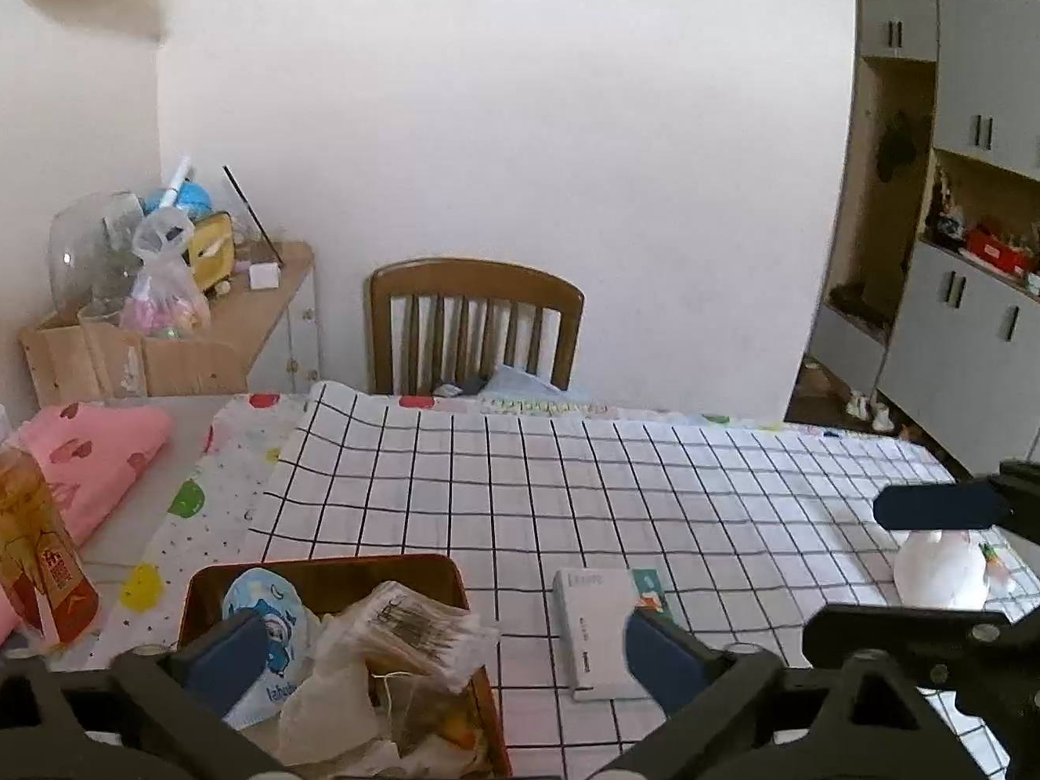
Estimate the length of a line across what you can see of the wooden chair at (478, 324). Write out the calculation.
Actual span ≈ 46.2 cm
Edges: (366, 329), (581, 321)
Span in the image = √((581 - 366)² + (329 - 321)²) = 215 px
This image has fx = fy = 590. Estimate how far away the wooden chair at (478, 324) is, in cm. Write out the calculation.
Distance = focal length × actual span / span in the image = 590 × 46.2 / 215 = 126.8 cm
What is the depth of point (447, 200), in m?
1.165
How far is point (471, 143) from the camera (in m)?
1.094
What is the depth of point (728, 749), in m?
0.067
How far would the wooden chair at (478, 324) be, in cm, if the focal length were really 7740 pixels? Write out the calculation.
Distance = focal length × actual span / span in the image = 7740 × 46.2 / 215 = 1663.2 cm
